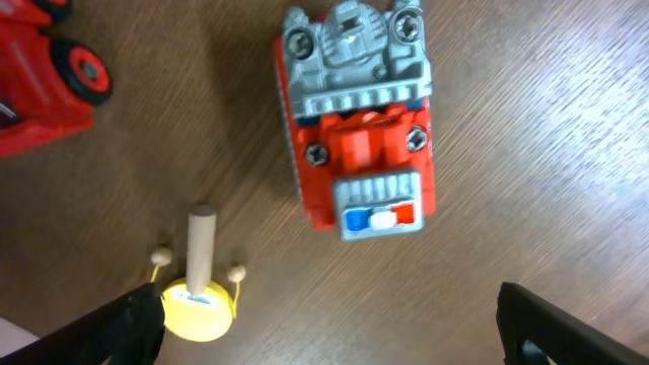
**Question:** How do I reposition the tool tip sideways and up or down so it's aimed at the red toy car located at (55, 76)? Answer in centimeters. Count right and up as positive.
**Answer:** [-12.1, 5.3]

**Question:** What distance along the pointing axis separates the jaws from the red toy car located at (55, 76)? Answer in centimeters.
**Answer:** 8.1

